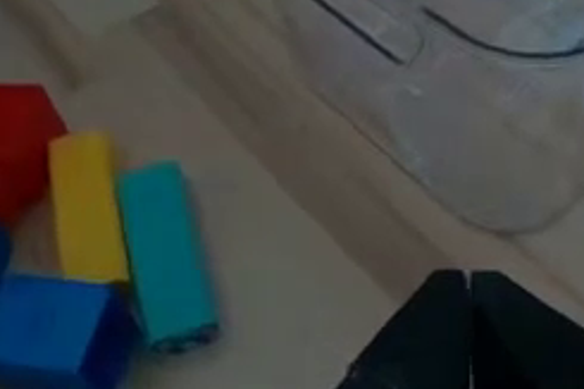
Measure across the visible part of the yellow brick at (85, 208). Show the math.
Actual span ~ 2.2 cm
Edge pixels: (55, 213), (114, 205)
Apparent span = sqrt((114 - 55)**2 + (213 - 205)**2) = 60 px
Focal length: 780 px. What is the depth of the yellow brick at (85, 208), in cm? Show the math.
Depth = focal length * actual span / apparent span = 780 * 2.2 / 60 = 28.6 cm
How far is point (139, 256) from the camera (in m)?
0.279
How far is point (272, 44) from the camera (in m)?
0.364
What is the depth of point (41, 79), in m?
0.354
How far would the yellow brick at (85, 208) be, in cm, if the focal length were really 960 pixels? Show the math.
Depth = focal length * actual span / apparent span = 960 * 2.2 / 60 = 35.2 cm
